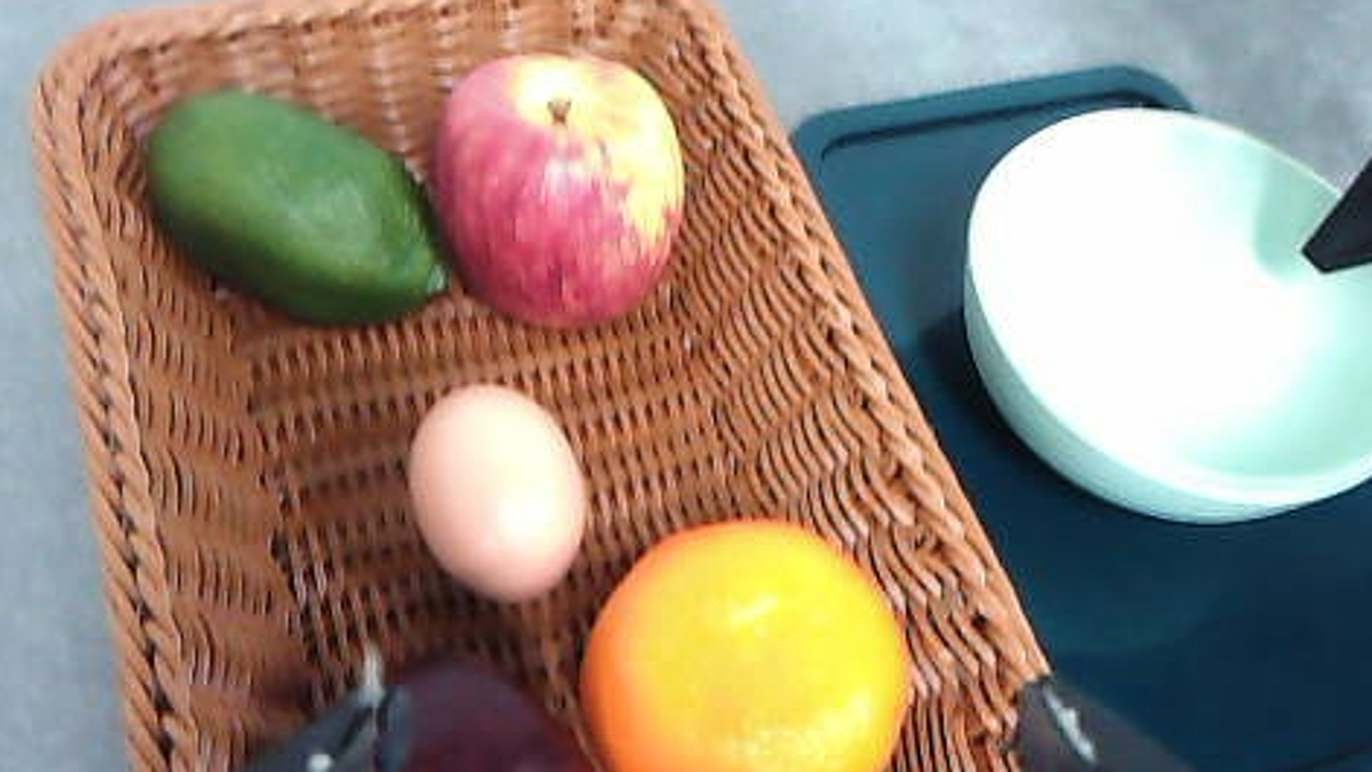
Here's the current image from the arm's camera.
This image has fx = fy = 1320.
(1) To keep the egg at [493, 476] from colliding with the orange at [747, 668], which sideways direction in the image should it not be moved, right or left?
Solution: right
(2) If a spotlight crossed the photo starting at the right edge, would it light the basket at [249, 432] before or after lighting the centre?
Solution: after
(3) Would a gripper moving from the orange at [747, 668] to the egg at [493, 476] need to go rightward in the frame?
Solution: no
